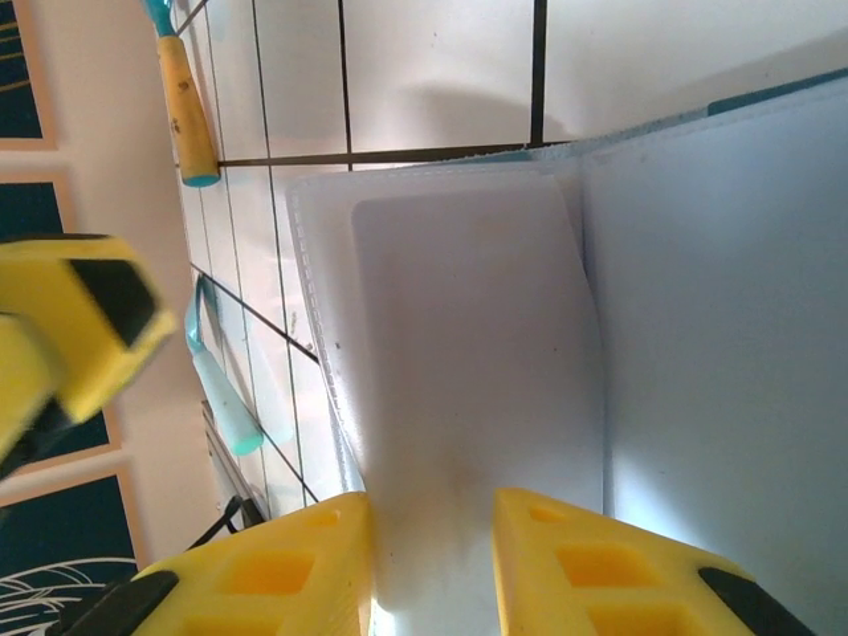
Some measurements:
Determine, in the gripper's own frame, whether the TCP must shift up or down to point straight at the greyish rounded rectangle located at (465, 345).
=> Move the gripper up.
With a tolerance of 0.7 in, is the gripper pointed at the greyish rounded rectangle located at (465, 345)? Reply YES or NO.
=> NO
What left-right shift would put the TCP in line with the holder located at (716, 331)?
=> Close to 5 cm right.
